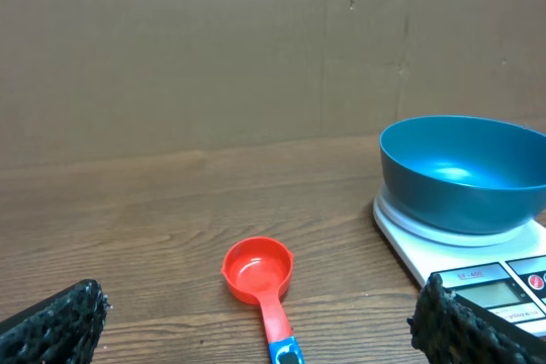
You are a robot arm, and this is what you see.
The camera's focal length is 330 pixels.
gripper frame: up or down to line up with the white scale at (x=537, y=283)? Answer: down
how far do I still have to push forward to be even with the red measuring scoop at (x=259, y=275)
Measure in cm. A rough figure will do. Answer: 17 centimetres
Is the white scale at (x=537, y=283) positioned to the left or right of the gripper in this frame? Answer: right
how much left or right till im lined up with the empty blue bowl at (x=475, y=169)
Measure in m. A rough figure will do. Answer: right by 0.25 metres
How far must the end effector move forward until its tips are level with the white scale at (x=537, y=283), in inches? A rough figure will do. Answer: 6 inches
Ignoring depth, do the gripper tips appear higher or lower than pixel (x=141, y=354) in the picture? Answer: higher
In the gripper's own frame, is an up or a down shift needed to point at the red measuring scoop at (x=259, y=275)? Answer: down
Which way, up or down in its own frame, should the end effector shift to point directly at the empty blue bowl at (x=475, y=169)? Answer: down
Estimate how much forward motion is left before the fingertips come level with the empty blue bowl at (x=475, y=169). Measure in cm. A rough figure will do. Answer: 28 centimetres
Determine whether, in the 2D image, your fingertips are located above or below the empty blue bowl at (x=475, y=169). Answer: below
